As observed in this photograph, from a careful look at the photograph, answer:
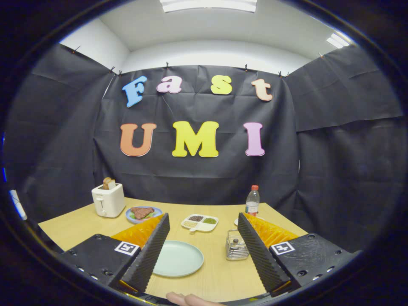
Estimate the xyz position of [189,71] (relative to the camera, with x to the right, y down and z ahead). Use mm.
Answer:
(-145, -887, 1072)

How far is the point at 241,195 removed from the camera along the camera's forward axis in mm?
1022

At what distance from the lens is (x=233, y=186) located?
102.3 centimetres

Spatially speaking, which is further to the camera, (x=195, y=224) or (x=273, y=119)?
(x=273, y=119)

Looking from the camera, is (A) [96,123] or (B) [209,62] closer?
(A) [96,123]

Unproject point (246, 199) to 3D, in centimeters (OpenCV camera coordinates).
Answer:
(34.4, 43.1, 102.4)

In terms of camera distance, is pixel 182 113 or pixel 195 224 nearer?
pixel 195 224

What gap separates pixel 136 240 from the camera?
72mm

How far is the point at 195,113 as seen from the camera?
105.1 cm

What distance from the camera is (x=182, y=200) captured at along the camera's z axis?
3.254 feet

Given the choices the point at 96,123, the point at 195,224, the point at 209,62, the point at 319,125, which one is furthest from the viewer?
the point at 209,62

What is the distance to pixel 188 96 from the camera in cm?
105.5

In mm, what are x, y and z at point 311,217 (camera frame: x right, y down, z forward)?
(815, 551, 670)

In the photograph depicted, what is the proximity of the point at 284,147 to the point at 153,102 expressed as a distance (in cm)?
118.0

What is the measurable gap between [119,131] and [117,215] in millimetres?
808

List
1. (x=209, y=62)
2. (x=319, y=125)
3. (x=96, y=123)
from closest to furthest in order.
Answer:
(x=319, y=125) → (x=96, y=123) → (x=209, y=62)

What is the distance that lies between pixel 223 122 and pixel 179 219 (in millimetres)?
848

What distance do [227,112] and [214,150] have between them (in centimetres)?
37.2

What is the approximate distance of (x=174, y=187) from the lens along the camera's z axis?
999mm

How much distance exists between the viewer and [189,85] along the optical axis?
1.06m

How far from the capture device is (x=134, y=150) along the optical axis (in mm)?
999

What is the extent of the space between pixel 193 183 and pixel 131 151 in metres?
0.57

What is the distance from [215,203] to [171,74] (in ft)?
4.52
